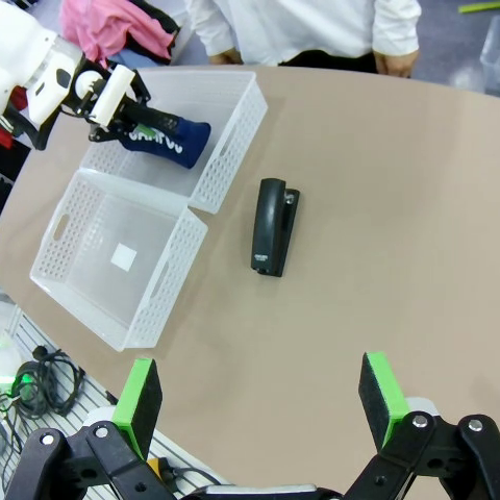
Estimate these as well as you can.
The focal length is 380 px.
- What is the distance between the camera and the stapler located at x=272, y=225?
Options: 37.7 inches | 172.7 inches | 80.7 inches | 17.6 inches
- 17.6 inches
